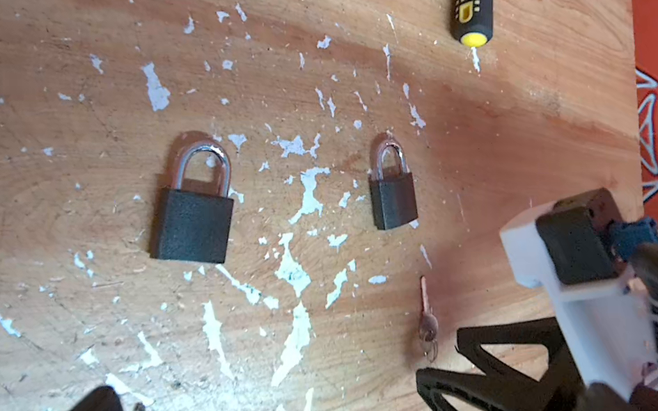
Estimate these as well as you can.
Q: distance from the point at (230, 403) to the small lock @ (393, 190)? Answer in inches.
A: 5.4 inches.
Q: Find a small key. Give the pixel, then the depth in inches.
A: (427, 318), 12.8 inches
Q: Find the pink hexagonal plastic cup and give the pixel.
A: Not in this picture.
